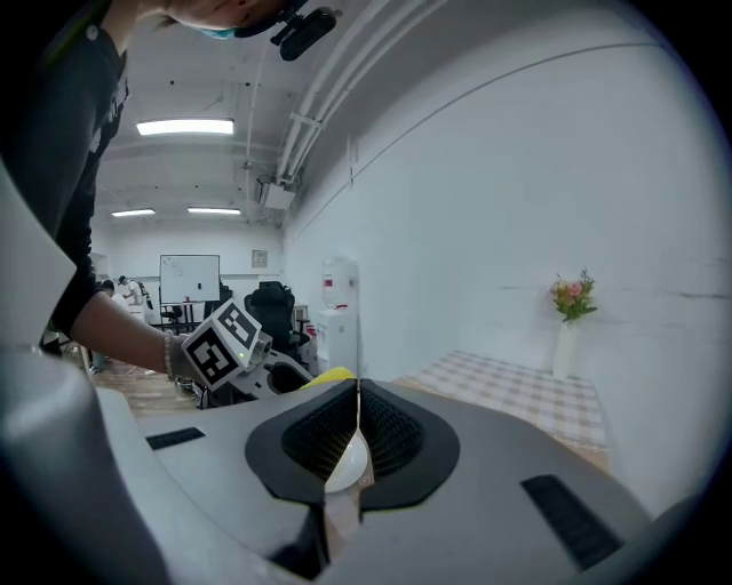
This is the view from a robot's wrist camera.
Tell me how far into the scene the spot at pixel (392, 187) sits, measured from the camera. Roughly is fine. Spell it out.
One hundred eight centimetres
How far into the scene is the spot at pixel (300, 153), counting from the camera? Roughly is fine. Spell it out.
One hundred seventy-two centimetres
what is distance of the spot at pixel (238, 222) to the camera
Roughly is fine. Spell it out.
Four hundred four centimetres
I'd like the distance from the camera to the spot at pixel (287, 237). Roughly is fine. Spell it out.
Four hundred one centimetres
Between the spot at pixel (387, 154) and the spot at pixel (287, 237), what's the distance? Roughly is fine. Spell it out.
Three hundred fifty-nine centimetres
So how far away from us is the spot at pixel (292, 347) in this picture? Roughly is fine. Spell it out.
One hundred fifty-four centimetres
